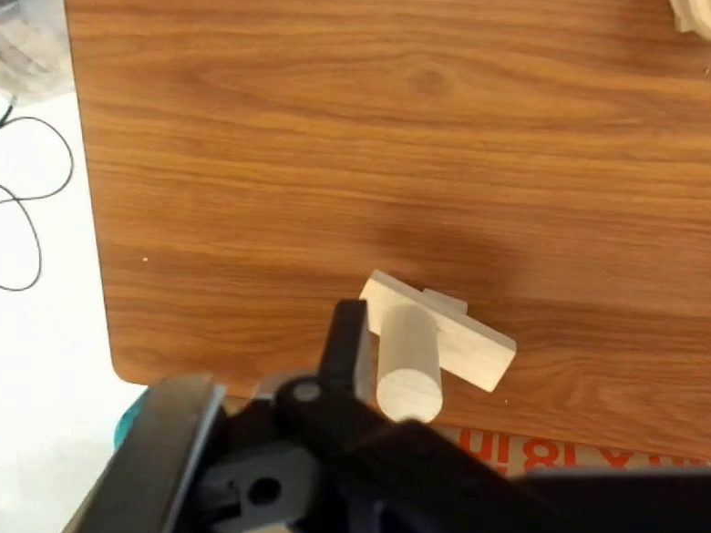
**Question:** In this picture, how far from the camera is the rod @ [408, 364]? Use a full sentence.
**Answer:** Seen from the camera, the rod @ [408, 364] lies at a depth of 31.3 centimetres.

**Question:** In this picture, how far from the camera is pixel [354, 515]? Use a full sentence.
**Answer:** Seen from the camera, pixel [354, 515] lies at a depth of 9.8 centimetres.

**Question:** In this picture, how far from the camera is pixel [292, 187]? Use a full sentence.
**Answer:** Seen from the camera, pixel [292, 187] lies at a depth of 40.5 centimetres.

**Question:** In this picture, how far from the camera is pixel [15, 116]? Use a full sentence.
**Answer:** Seen from the camera, pixel [15, 116] lies at a depth of 125.5 centimetres.

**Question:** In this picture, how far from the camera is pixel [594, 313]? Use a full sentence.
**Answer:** Seen from the camera, pixel [594, 313] lies at a depth of 38.4 centimetres.

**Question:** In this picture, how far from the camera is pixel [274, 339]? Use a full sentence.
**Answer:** Seen from the camera, pixel [274, 339] lies at a depth of 44.9 centimetres.

